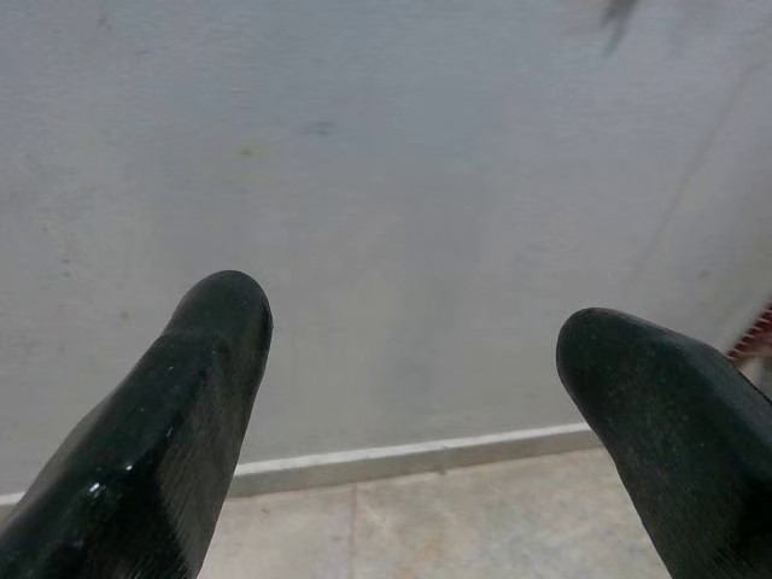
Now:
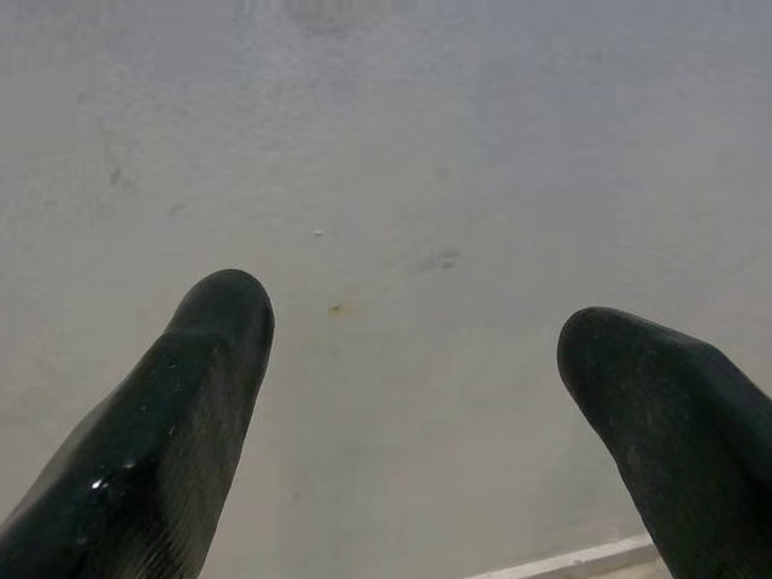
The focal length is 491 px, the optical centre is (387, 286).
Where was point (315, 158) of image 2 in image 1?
[205, 59]
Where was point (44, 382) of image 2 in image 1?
[20, 195]
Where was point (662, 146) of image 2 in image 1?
[428, 82]
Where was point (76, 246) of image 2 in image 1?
[53, 96]
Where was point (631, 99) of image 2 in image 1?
[401, 48]
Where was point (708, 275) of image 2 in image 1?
[481, 184]
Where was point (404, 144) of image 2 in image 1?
[260, 57]
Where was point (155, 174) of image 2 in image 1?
[106, 55]
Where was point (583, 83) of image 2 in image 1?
[368, 34]
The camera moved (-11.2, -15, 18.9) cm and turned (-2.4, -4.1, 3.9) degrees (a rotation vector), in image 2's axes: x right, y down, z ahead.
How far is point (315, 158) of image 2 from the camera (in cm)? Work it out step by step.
In image 1: (205, 59)
Lens distortion: small
With the camera's turn undone = (205, 59) rotated by (2.4, 4.1, -3.9) degrees = (225, 51)
Disparity in y = 51 - 158 = -107 px
Pixels from centre = 51 - 286 = -235 px
Depth = (focal length · move down - pixels from centre · move ahead) / disparity = (491 · (-15) - (-235) · 18.9) / (-107) = (-7365 - (-4441.5)) / (-107) = -2923.5 / (-107) = 27.3 cm
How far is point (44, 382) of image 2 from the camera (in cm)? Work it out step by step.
In image 1: (20, 195)
Lens distortion: small
With the camera's turn undone = (20, 195) rotated by (2.4, 4.1, -3.9) degrees = (64, 202)
Disparity in y = 202 - 382 = -180 px
Pixels from centre = 202 - 286 = -84 px
Depth = (focal length · move down - pixels from centre · move ahead) / disparity = (491 · (-15) - (-84) · 18.9) / (-180) = (-7365 - (-1587.6)) / (-180) = -5777.4 / (-180) = 32.1 cm
